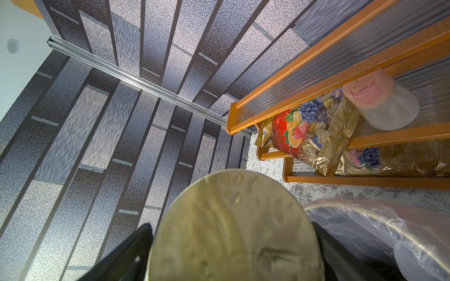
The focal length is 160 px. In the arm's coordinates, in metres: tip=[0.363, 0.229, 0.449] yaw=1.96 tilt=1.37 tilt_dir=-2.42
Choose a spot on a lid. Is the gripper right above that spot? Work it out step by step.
Lid: pixel (368, 91)
Going straight down, the gripper lands at: (397, 263)
Gap right in the picture ≈ 0.090 m (as if seen from straight overhead; perspective puts the point's pixel left of the landing spot)
Gap up in the picture ≈ 0.172 m
Picture right, in the arm's axes = (cos(yaw), sin(yaw)) = (cos(1.96), sin(1.96)) = (-0.379, 0.925)
Picture up, in the arm's axes = (-sin(yaw), cos(yaw)) = (-0.925, -0.379)
Move = gap right × picture right + gap up × picture up = 0.090 × (-0.379, 0.925) + 0.172 × (-0.925, -0.379) = (-0.193, 0.018) m
Goal = tip + move = (0.363, 0.229) + (-0.193, 0.018) = (0.170, 0.247) m
Length of the move = √((-0.193)² + 0.018²) = 0.194 m
Lined up (within 0.02 m)? 0.194 ≥ 0.02, so no
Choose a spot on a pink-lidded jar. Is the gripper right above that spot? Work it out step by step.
Pink-lidded jar: pixel (386, 103)
Going straight down, the gripper lands at: (397, 263)
Gap right in the picture ≈ 0.095 m (as if seen from straight overhead; perspective puts the point's pixel left of the landing spot)
Gap up in the picture ≈ 0.169 m
Picture right, in the arm's axes = (cos(yaw), sin(yaw)) = (cos(1.96), sin(1.96)) = (-0.379, 0.925)
Picture up, in the arm's axes = (-sin(yaw), cos(yaw)) = (-0.925, -0.379)
Move = gap right × picture right + gap up × picture up = 0.095 × (-0.379, 0.925) + 0.169 × (-0.925, -0.379) = (-0.192, 0.024) m
Goal = tip + move = (0.363, 0.229) + (-0.192, 0.024) = (0.171, 0.253) m
Length of the move = √((-0.192)² + 0.024²) = 0.193 m
Lined up (within 0.02 m)? 0.193 ≥ 0.02, so no
